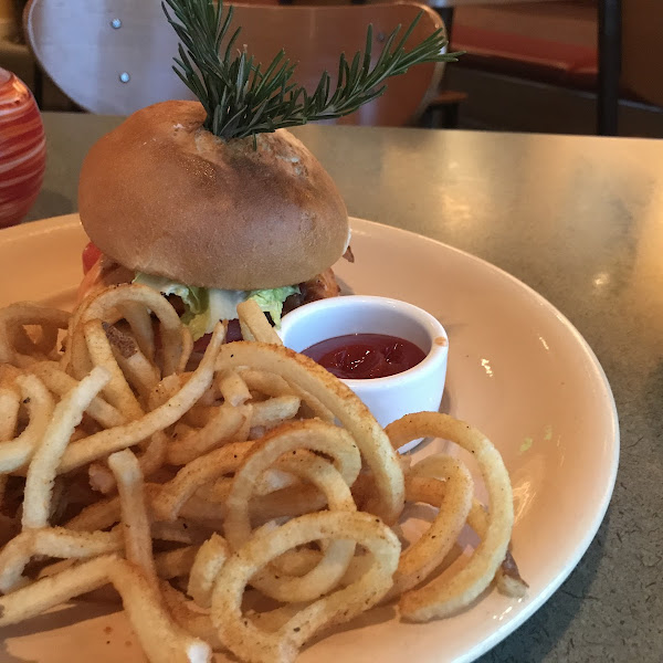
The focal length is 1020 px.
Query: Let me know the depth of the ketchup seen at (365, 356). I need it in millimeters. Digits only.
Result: 431
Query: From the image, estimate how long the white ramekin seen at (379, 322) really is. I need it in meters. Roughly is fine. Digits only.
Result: 0.07
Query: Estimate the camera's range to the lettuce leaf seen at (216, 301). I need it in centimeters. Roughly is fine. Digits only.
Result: 44
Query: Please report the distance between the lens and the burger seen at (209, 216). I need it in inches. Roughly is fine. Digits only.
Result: 17
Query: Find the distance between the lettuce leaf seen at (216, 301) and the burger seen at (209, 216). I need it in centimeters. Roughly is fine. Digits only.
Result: 4
